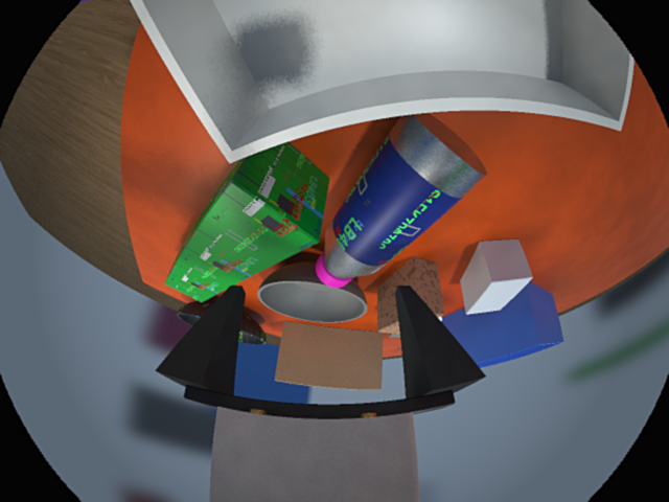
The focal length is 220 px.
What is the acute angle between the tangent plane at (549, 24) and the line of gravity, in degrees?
90°
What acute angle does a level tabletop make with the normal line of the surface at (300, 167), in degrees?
0°
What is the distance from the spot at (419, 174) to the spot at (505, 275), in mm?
129 millimetres
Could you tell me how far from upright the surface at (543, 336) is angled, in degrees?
1°
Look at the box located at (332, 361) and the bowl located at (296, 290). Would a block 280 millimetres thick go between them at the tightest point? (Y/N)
N
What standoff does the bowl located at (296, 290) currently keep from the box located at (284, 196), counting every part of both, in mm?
29 millimetres
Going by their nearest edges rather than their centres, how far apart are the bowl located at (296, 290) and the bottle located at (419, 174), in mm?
5 millimetres
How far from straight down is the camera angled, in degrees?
55°
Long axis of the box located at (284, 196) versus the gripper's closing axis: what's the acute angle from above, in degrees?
42°
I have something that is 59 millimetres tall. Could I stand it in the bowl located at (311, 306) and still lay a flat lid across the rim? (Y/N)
N
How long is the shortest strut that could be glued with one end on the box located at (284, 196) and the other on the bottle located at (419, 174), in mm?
10 millimetres
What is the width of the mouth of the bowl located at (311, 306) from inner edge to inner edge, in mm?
104 millimetres
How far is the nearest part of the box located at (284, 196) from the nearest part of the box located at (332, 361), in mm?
198 millimetres
